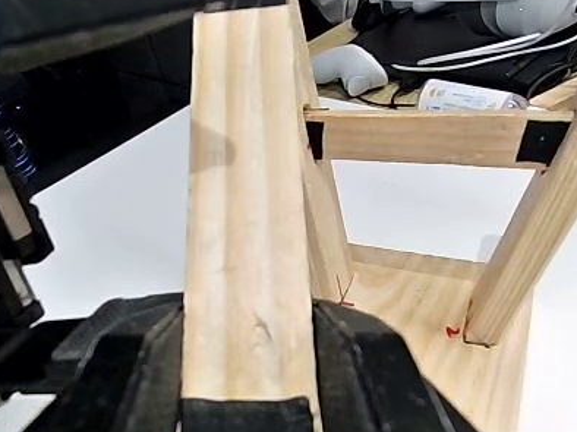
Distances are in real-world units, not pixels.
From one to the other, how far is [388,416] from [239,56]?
0.10 m

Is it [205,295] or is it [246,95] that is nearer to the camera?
[205,295]

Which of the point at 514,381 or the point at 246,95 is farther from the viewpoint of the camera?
the point at 514,381

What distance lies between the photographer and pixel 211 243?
101 mm

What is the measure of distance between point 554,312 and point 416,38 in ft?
1.47

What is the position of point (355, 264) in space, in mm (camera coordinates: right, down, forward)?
(47, 35, 319)

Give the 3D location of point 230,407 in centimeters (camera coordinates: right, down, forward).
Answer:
(-1.1, 3.7, 8.2)

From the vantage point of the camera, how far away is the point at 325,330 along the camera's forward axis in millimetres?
85

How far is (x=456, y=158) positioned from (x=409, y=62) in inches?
15.58

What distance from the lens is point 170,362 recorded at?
7.9cm

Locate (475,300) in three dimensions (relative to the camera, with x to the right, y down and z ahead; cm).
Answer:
(10.5, 4.9, 25.8)

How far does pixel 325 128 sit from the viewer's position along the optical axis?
251 mm

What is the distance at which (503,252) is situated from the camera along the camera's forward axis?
0.780ft

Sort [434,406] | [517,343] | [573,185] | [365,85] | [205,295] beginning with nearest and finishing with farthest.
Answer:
[434,406], [205,295], [573,185], [517,343], [365,85]

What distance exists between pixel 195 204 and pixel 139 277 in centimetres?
29.7

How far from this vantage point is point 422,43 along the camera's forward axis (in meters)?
0.62

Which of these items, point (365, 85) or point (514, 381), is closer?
point (514, 381)

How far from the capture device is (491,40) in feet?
1.87

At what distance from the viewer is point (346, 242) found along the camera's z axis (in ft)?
0.98

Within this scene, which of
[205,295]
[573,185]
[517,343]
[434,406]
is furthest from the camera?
[517,343]

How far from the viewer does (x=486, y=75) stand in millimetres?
524

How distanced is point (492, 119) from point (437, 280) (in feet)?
0.38

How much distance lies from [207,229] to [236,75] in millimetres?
44
